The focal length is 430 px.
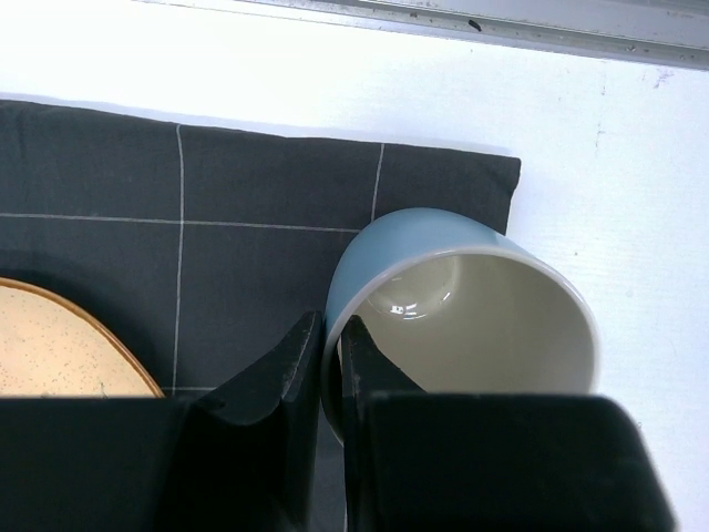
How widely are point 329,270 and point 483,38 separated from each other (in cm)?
15.3

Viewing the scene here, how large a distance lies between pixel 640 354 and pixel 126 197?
0.305 m

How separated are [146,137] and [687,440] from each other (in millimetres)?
363

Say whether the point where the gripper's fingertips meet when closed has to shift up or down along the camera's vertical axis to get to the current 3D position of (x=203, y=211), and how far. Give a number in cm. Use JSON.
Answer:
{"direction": "up", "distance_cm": 4.8}

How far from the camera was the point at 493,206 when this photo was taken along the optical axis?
9.20 inches

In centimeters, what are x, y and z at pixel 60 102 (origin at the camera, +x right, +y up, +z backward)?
(-14.4, 8.5, -21.3)

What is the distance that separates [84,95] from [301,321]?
177 mm

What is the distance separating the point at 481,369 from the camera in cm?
17.0

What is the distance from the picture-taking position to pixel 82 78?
21.4 centimetres

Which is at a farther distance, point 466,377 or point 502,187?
point 502,187

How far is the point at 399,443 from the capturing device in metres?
0.037

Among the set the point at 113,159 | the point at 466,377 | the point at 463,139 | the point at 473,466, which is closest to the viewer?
the point at 473,466

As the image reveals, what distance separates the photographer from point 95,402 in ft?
0.111

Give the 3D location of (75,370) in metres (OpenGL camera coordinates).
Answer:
(-0.137, -0.049, -0.213)

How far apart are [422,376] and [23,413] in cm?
16.9

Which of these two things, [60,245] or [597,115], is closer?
[60,245]

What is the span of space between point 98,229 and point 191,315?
0.063 metres

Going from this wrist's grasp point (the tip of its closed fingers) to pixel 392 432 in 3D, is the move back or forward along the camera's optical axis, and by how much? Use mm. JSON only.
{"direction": "back", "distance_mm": 110}

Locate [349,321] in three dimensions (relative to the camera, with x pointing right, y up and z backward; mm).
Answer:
(0, -14, -128)

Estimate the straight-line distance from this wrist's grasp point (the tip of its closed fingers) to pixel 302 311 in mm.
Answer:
85

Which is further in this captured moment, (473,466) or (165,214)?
(165,214)

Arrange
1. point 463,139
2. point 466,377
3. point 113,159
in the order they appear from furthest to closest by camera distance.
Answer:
1. point 463,139
2. point 113,159
3. point 466,377

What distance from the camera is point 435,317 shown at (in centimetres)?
21.2

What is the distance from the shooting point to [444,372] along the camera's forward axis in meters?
0.184

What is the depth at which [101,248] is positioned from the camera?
0.712 feet

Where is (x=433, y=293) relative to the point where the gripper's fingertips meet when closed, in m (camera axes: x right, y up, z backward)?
(0.048, 0.007, -0.070)

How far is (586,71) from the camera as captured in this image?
0.787ft
